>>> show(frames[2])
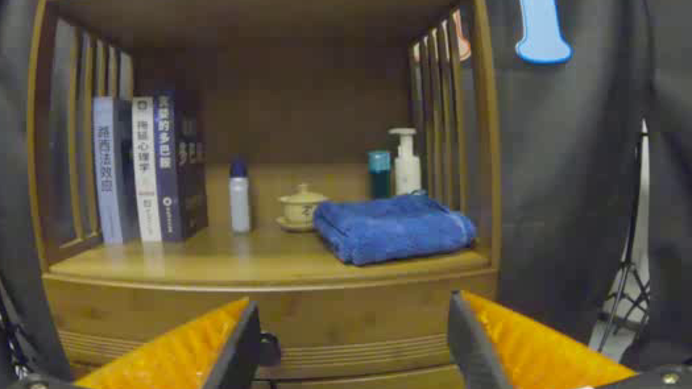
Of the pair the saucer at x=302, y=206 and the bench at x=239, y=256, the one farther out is the saucer.
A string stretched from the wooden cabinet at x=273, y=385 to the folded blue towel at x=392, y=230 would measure 25.8 centimetres.
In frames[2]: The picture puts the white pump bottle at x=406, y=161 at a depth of 71.9 centimetres.
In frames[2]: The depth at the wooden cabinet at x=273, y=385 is 46.2 centimetres.
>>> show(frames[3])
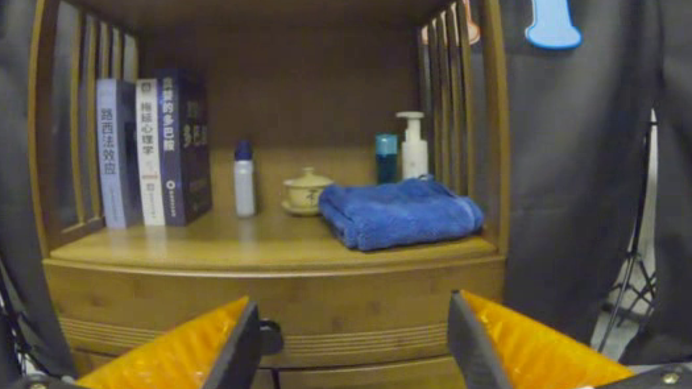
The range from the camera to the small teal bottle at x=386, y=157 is 71.6 centimetres.
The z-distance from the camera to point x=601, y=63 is 83.5 centimetres.
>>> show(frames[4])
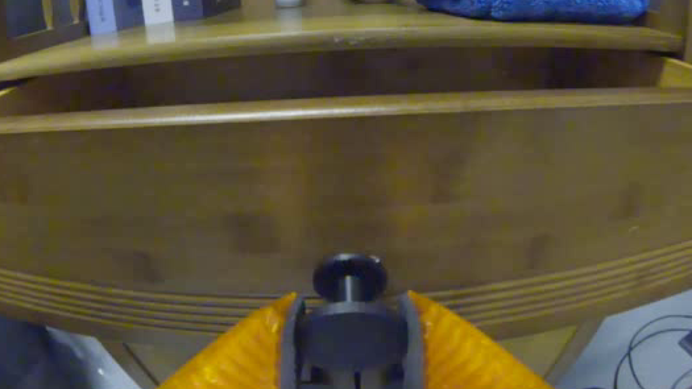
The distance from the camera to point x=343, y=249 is 15.7 centimetres.
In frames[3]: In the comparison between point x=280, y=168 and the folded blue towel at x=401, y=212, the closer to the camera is the folded blue towel at x=401, y=212.
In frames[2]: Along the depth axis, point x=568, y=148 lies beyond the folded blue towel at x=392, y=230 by 38.6 centimetres.
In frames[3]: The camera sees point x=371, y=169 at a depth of 79.9 centimetres.
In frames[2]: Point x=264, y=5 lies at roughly 51.3 centimetres from the camera.
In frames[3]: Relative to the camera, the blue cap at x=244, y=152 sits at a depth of 68.5 centimetres.
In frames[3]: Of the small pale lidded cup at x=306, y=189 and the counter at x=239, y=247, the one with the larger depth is the small pale lidded cup.
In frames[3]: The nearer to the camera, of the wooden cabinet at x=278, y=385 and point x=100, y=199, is the wooden cabinet at x=278, y=385.
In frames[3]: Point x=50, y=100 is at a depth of 41.8 centimetres.
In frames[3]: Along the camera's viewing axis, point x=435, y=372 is 47.8 centimetres out.
